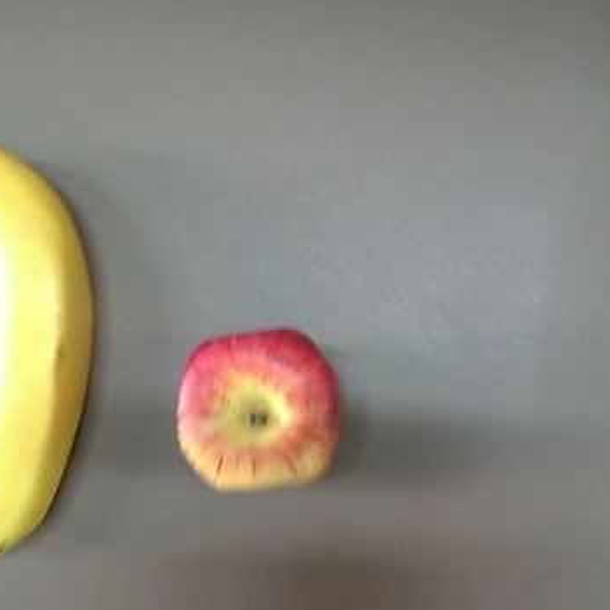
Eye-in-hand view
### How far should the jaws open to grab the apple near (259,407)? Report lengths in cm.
Approx. 6.2 centimetres

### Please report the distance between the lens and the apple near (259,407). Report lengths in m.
Approx. 0.258 metres

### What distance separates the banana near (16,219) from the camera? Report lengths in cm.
Approx. 28.1 centimetres

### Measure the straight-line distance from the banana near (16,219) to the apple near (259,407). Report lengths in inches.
Approx. 5.2 inches

